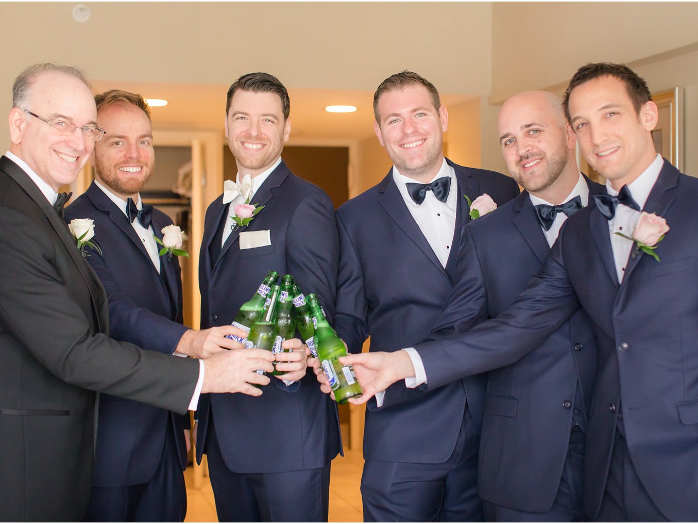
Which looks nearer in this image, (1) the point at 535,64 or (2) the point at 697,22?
(2) the point at 697,22

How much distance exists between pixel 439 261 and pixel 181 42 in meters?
3.20

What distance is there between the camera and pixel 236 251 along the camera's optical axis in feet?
9.08

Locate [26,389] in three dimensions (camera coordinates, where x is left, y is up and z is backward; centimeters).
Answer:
(90, -36, -217)

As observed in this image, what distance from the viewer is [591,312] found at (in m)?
2.29

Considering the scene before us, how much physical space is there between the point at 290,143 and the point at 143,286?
5.87 m

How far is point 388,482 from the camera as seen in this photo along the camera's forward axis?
106 inches

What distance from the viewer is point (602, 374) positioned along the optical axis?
2238mm

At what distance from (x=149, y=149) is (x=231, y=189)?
0.61 meters

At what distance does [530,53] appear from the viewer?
17.2 feet

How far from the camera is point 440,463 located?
2680mm

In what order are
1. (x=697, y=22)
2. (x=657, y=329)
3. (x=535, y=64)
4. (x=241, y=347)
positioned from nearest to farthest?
(x=657, y=329) → (x=241, y=347) → (x=697, y=22) → (x=535, y=64)

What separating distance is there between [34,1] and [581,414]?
4.40 metres

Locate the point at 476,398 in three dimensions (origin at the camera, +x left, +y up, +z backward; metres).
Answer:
(-0.46, -0.49, -2.75)

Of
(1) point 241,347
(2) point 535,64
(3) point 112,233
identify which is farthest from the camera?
(2) point 535,64

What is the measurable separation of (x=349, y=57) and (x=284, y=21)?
1.68 ft

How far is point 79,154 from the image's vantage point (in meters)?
2.38

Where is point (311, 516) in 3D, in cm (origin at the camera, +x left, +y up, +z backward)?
(13, -88, -266)

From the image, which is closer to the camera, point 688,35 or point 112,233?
point 112,233

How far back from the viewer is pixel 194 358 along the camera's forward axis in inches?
96.6

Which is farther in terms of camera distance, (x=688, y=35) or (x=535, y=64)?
(x=535, y=64)

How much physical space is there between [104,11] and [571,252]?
3.90 meters

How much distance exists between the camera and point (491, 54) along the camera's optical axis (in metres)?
5.73
